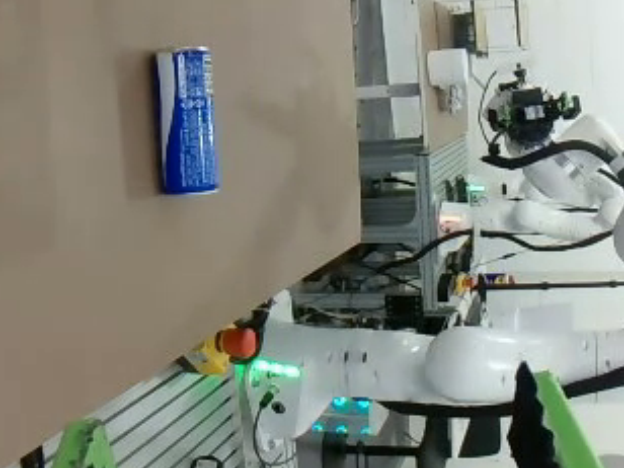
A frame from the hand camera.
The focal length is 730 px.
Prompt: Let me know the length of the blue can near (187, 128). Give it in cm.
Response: It's about 13.0 centimeters long.

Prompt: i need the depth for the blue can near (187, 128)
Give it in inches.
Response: It's roughly 25.5 inches from the lens.

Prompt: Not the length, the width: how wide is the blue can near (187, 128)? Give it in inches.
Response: 2.0 inches

